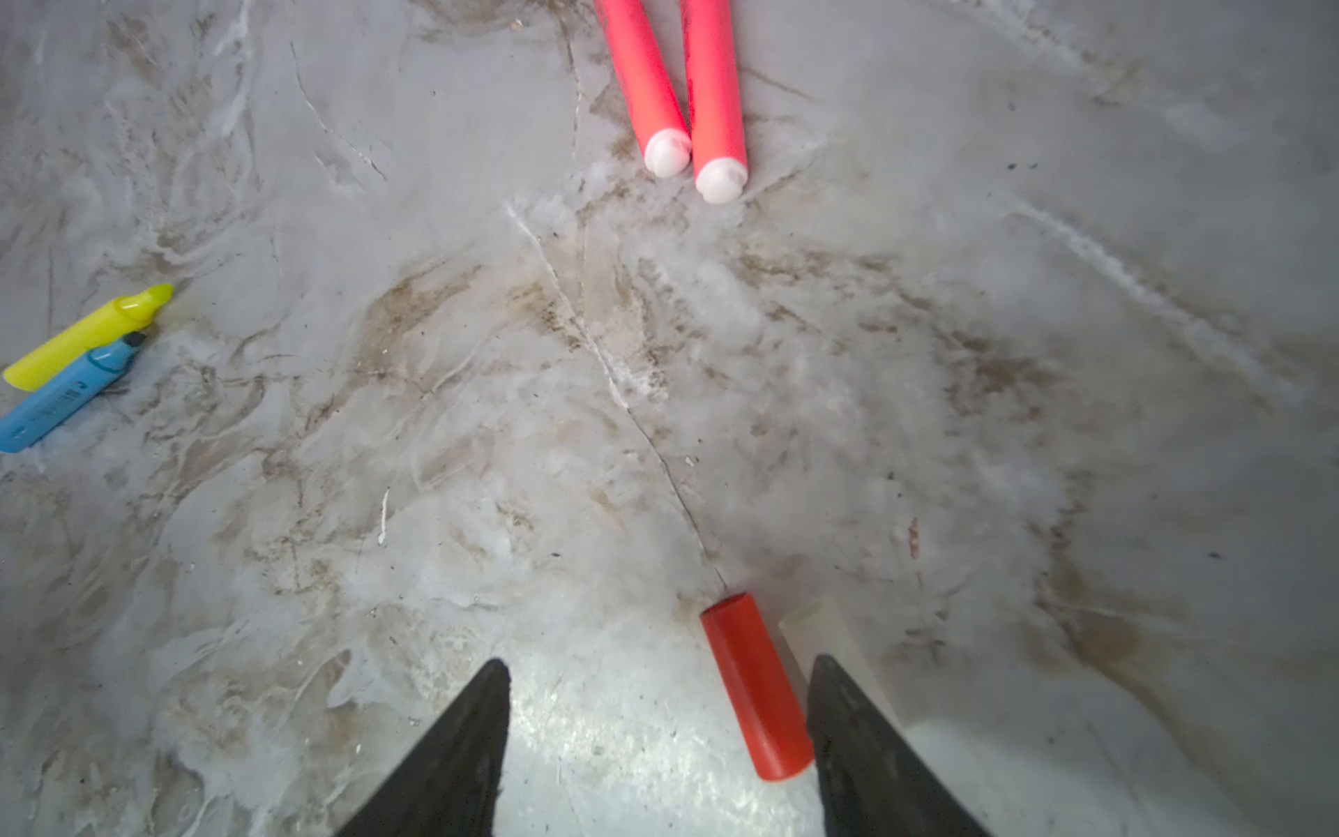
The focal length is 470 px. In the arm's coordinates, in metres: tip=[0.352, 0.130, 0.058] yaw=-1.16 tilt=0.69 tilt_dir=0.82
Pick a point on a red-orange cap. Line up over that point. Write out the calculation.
Red-orange cap: at (756, 685)
Where the gripper would land: (700, 640)
Offset right in the image ≈ 0.014 m
Offset up in the image ≈ -0.007 m
Image right, in the arm's axes = (cos(yaw), sin(yaw)) = (cos(-1.16), sin(-1.16)) = (0.399, -0.917)
Image up, in the arm's axes = (-sin(yaw), cos(yaw)) = (0.917, 0.399)
Move = offset right × image right + offset up × image up = 0.014 × (0.399, -0.917) + (-0.007) × (0.917, 0.399) = (-0.001, -0.016) m
Target = tip + move = (0.352, 0.130) + (-0.001, -0.016) = (0.351, 0.114) m
Distance to move = √((-0.001)² + (-0.016)²) = 0.016 m
Lined up already (within 0.02 m)? 0.016 < 0.02, so yes
